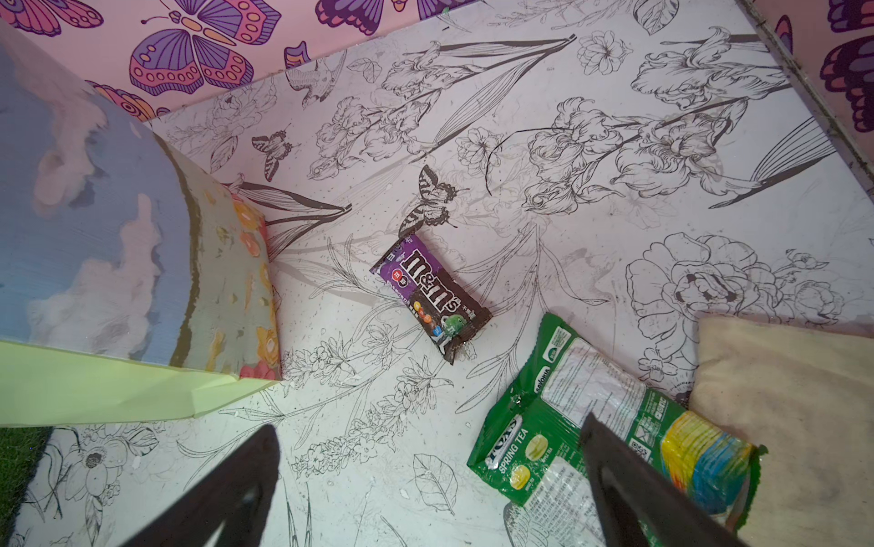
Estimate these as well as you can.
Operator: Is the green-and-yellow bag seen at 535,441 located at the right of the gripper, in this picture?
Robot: Yes.
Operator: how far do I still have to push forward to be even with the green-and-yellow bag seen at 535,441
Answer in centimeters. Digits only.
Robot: 8.6
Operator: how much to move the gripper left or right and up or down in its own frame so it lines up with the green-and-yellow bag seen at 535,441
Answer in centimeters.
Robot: 7.6 right / 11.7 down
